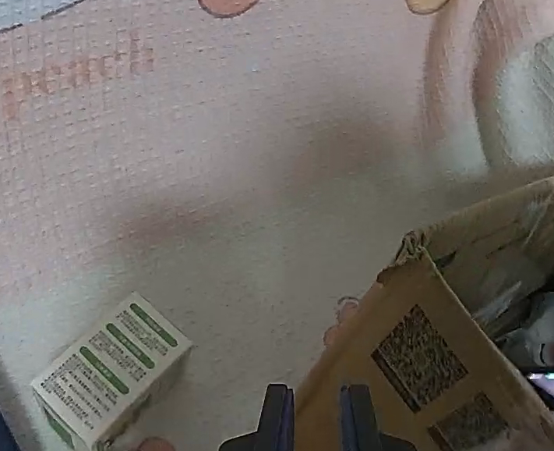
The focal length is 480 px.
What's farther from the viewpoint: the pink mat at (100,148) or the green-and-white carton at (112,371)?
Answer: The pink mat.
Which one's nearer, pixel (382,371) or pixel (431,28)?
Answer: Pixel (382,371).
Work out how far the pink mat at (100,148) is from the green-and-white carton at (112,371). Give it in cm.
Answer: About 15.5 cm.
